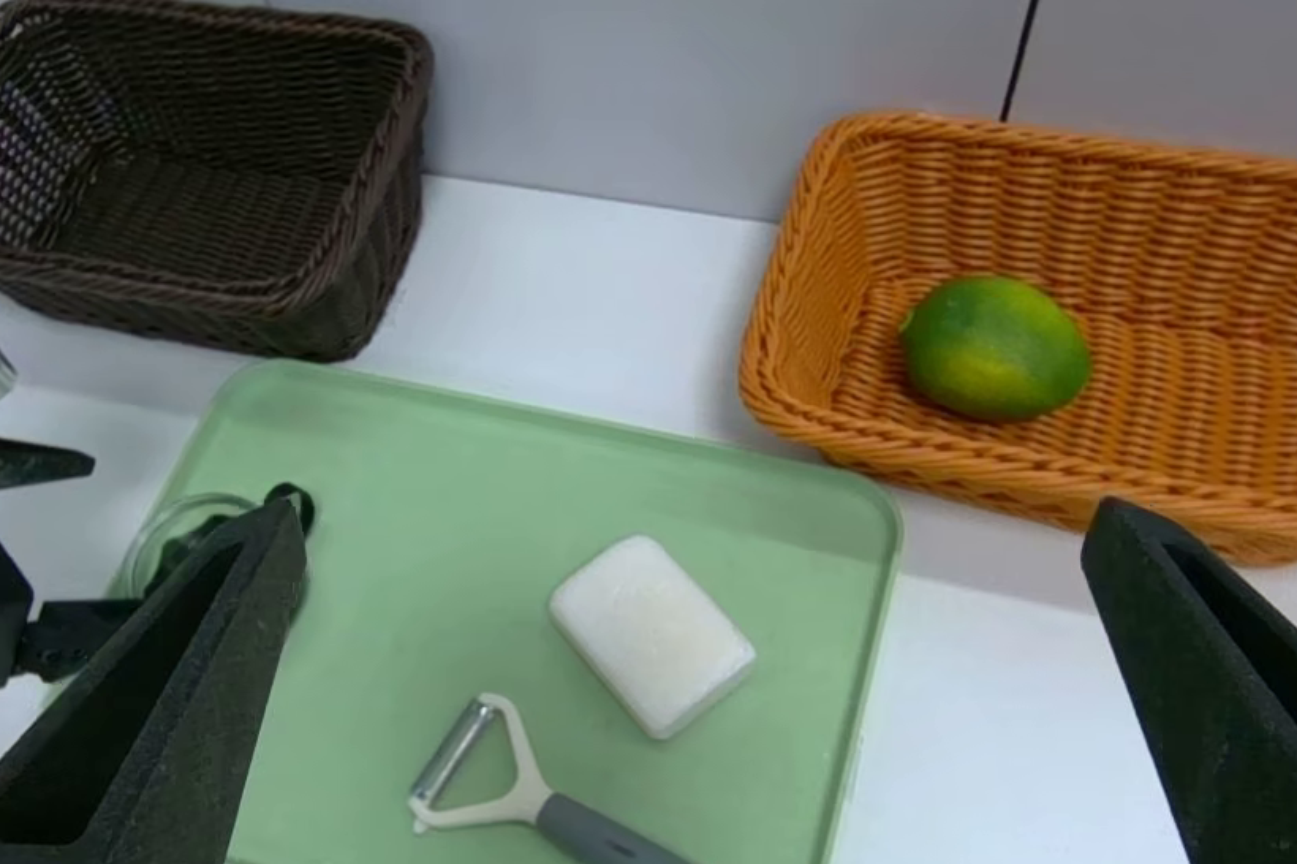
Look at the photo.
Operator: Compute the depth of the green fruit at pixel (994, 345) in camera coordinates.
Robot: Relative to the camera, the green fruit at pixel (994, 345) sits at a depth of 45.5 centimetres.
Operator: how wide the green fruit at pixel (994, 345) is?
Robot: The green fruit at pixel (994, 345) is roughly 8.1 centimetres across.
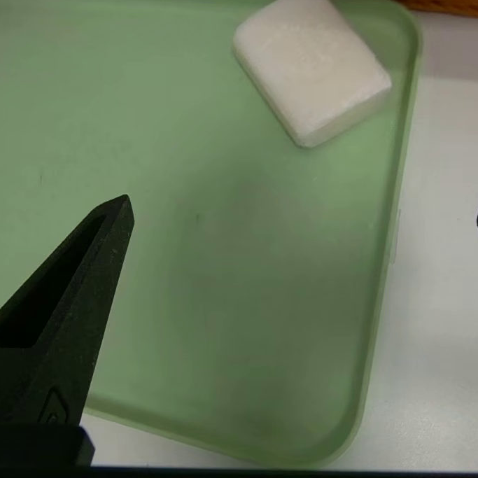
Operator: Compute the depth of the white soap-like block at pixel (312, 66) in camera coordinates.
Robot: Relative to the camera, the white soap-like block at pixel (312, 66) sits at a depth of 24.6 centimetres.
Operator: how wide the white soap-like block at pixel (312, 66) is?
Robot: The white soap-like block at pixel (312, 66) is roughly 6.1 centimetres across.
